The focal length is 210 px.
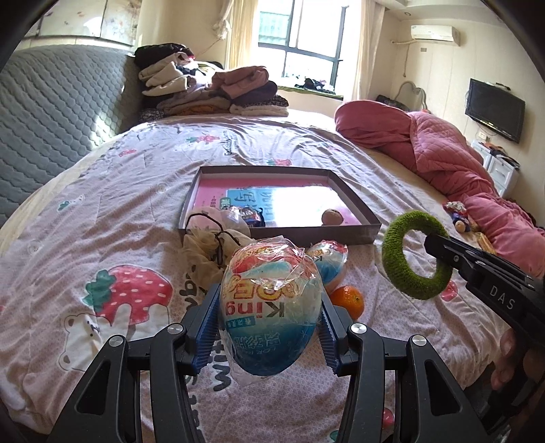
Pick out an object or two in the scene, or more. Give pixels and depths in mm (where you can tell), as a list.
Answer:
- ring (396,262)
- walnut (332,217): 315 mm
- tangerine (347,300): 199 mm
- beige drawstring pouch (204,252): 225 mm
- shallow brown box (367,235): 307 mm

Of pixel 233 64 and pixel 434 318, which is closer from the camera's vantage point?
pixel 434 318

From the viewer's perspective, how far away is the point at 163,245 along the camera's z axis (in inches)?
10.64

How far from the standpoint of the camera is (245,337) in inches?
3.18

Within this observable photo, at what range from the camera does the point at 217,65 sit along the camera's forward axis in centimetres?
192.8

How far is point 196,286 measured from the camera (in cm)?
22.0

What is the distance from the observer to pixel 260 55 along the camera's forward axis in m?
2.47

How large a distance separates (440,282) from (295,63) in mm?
3846

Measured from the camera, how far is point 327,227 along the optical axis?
0.28 meters

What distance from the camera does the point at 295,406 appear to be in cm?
13.4

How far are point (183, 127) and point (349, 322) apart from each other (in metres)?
0.90

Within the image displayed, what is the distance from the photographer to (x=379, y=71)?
2.18 meters

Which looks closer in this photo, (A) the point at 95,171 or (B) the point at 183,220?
(B) the point at 183,220

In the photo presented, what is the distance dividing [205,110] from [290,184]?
105.6 cm

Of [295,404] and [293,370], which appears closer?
[295,404]

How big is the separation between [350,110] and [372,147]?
0.715 ft

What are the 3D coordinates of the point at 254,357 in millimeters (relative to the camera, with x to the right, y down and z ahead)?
(-6, 54, 80)

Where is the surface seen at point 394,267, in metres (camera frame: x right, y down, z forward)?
(0.092, 0.025, 0.134)
